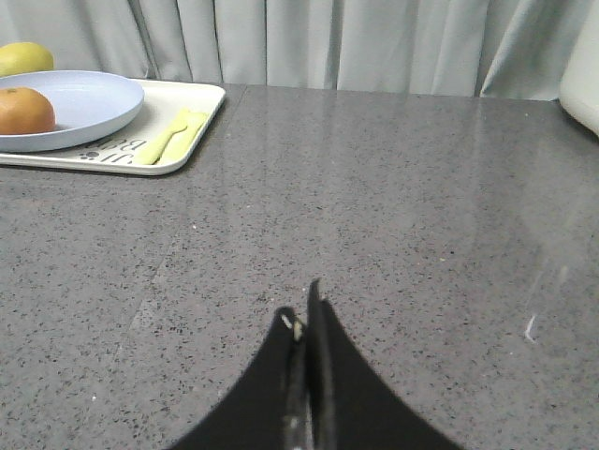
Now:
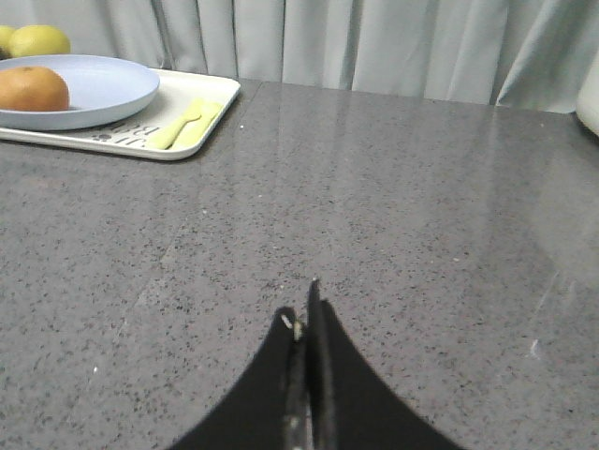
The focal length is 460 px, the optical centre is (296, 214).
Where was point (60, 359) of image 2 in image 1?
[59, 390]
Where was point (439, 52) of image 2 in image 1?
[421, 47]
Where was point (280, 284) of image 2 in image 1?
[270, 297]
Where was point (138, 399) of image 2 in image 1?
[136, 426]
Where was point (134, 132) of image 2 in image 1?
[121, 148]
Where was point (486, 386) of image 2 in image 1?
[472, 387]
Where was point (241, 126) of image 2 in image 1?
[228, 134]
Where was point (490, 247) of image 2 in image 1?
[476, 245]
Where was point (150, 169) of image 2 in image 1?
[138, 185]
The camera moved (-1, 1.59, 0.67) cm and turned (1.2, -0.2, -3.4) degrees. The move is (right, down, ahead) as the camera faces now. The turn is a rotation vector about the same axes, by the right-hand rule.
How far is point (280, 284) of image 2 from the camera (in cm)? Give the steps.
In image 1: (270, 297)
Lens distortion: small
With the camera's turn undone = (270, 297) rotated by (-1.2, 0.2, 3.4) degrees = (266, 305)
Shift in y = 305 - 284 = 21 px
Pixels from centre = 305 - 214 = 91 px
Depth = (focal length * move down - pixels from centre * move ahead) / shift = (460 * 1.59 - 91 * 0.67) / 21 = (731.4 - 60.97) / 21 = 670.43 / 21 = 31.9 cm
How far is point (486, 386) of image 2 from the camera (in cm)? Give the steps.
In image 1: (472, 387)
Lens distortion: small
With the camera's turn undone = (472, 387) rotated by (-1.2, 0.2, 3.4) degrees = (464, 409)
Shift in y = 409 - 386 = 23 px
Pixels from centre = 409 - 214 = 195 px
Depth = (focal length * move down - pixels from centre * move ahead) / shift = (460 * 1.59 - 195 * 0.67) / 23 = (731.4 - 130.65) / 23 = 600.75 / 23 = 26.1 cm
